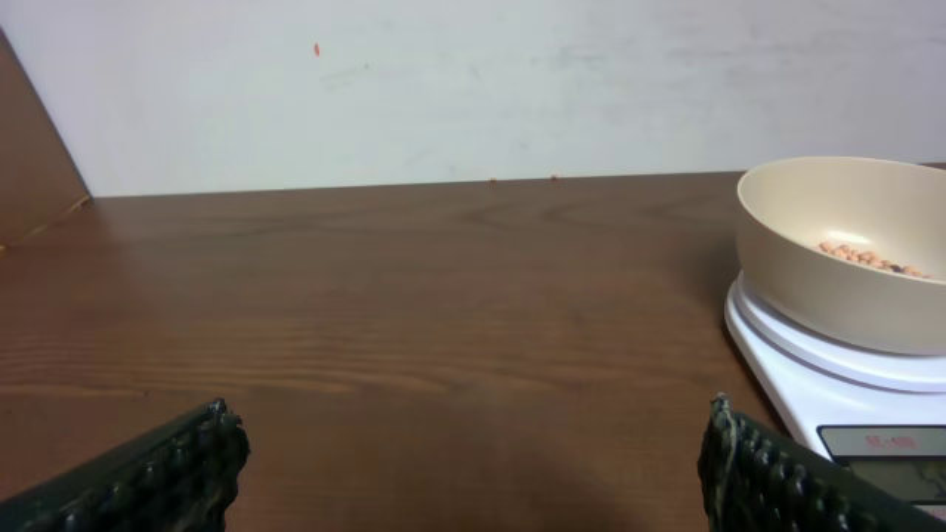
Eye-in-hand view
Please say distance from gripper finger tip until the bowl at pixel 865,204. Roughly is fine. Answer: Around 39 centimetres to the bowl at pixel 865,204.
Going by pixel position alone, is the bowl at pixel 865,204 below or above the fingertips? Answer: The bowl at pixel 865,204 appears above the fingertips in the picture.
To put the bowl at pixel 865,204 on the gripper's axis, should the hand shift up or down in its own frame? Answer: In the gripper's frame, the vertical direction toward the bowl at pixel 865,204 is down.
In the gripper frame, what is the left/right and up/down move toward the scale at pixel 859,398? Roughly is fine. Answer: Move the gripper 22 centimetres to the right and 11 centimetres down.
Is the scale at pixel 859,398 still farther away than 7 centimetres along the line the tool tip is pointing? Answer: Yes.
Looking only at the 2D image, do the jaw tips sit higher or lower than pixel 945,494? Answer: In the 2D image, the jaw tips appear higher than pixel 945,494.
